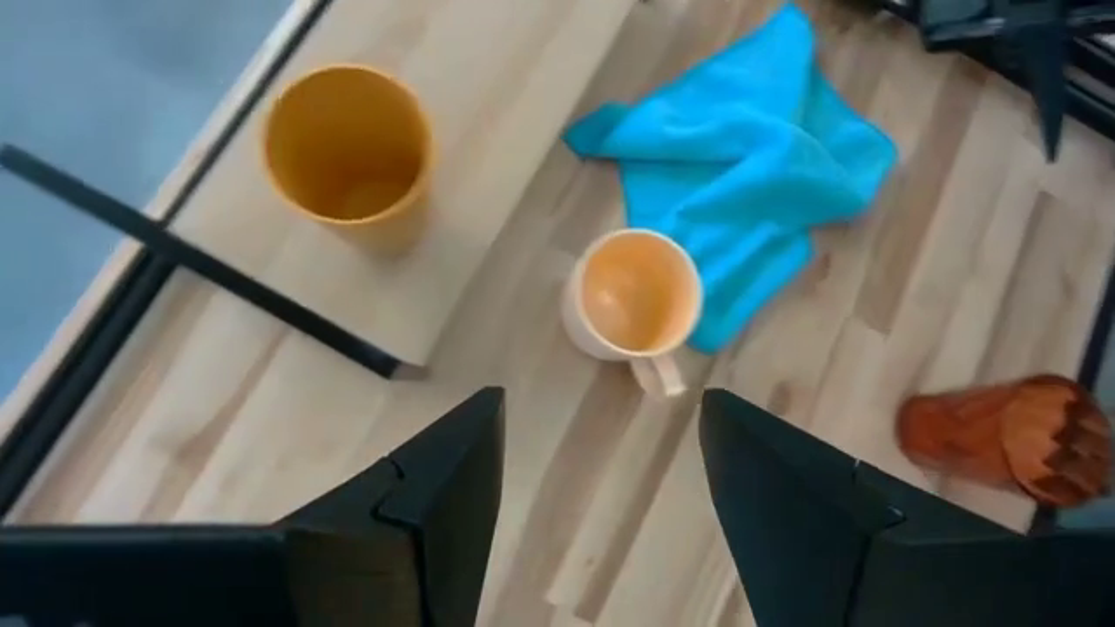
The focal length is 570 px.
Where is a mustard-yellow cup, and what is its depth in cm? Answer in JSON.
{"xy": [345, 143], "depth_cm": 34.9}
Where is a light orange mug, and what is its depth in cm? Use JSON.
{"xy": [636, 298], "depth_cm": 44.6}
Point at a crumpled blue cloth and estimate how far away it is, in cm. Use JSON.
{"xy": [750, 157], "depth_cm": 47.0}
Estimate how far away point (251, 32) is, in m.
1.311
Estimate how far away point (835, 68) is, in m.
0.535
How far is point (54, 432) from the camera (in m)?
0.391
